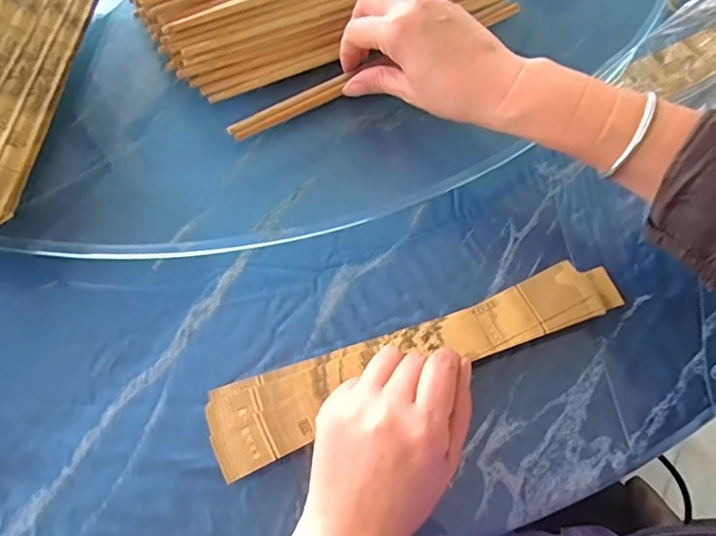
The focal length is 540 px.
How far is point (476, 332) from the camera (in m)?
0.346
